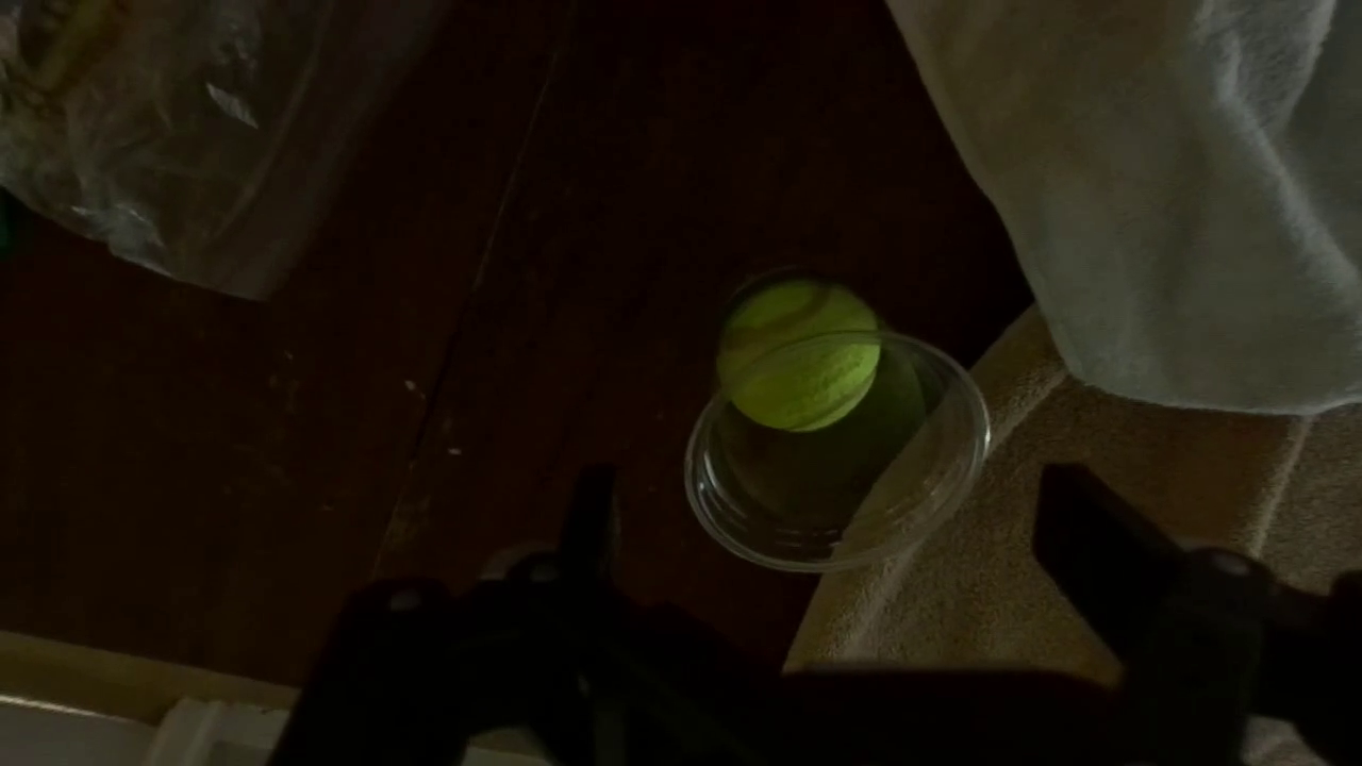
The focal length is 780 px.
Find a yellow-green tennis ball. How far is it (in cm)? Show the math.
Position in the image: (796, 395)
Edges: (721, 341), (875, 369)
Span in pixels = sqrt((875 - 721)^2 + (369 - 341)^2) = 157 px
True span ≈ 5.7 cm
Distance = focal length * true span / span in pixels = 780 * 5.7 / 157 = 28.3 cm
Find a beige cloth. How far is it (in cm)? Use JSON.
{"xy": [1246, 480], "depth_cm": 35.8}
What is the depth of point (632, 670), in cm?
8.7
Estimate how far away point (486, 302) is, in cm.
31.8
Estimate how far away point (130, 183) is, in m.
0.246
